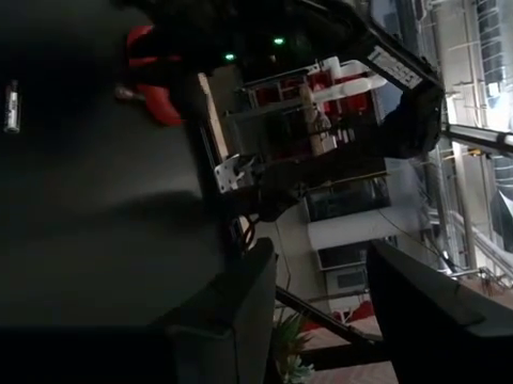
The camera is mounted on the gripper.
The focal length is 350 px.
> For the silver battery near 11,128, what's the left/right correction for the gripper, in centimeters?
Left: 22.1cm.
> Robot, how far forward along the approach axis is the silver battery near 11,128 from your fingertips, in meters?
0.167m.
